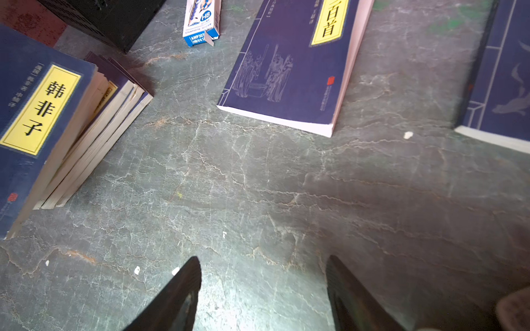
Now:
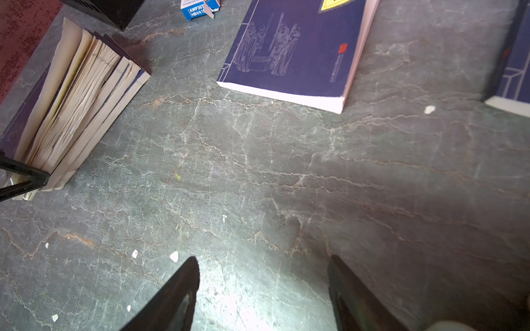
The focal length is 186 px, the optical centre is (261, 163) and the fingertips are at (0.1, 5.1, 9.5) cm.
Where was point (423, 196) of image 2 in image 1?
[405, 213]
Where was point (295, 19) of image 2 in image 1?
[289, 51]
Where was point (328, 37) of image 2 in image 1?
[317, 70]
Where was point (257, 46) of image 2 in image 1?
[254, 74]
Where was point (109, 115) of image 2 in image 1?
[113, 135]
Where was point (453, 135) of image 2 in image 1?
[429, 158]
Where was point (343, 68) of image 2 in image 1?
[332, 98]
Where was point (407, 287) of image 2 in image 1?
[392, 297]
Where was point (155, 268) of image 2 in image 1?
[157, 284]
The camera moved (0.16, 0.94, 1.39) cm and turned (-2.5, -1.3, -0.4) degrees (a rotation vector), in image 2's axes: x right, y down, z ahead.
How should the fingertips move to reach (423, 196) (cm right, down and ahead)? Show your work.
In image 1: (405, 213)
Lens distortion: small
Corrected for the turn = (405, 213) rotated by (2.5, 1.3, 0.4) degrees = (410, 206)
Parallax in x = 410 - 423 = -13 px
Pixels from centre = 410 - 261 = 149 px
Depth = (focal length × move right - pixels from centre × move ahead) / parallax = (186 × 0.16 - 149 × 1.39) / (-13) = (29.76 - 207.11) / (-13) = -177.35 / (-13) = 13.6 cm
Right of the camera = (x - centre x) × depth / focal length = (423 - 261) × 13.6 / 186 = 11.8 cm
Down from the camera = (y - centre y) × depth / focal length = (196 - 163) × 13.6 / 186 = 2.4 cm
From the fingertips = (right, down, depth) - fingertips = (11.8, 2.4, 13.6) - (0.1, 5.1, 9.5) = (11.7, -2.7, 4.1) cm
Between the fingers? no
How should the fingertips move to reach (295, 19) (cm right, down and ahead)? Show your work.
In image 1: (289, 51)
Lens distortion: small
Corrected for the turn = (289, 51) rotated by (2.5, 1.3, 0.4) degrees = (295, 39)
Parallax in y = 39 - 19 = 20 px
Pixels from centre = 39 - 163 = -124 px
Depth = (focal length × move down - pixels from centre × move ahead) / parallax = (186 × 0.94 - (-124) × 1.39) / 20 = (174.84 - (-172.36)) / 20 = 347.2 / 20 = 17.4 cm
Right of the camera ≈ 3.2 cm
Down from the camera ≈ -12.5 cm
From the fingertips = (right, down, depth) - fingertips = (3.2, -12.5, 17.4) - (0.1, 5.1, 9.5) = (3.1, -17.6, 7.9) cm
Between the fingers? no
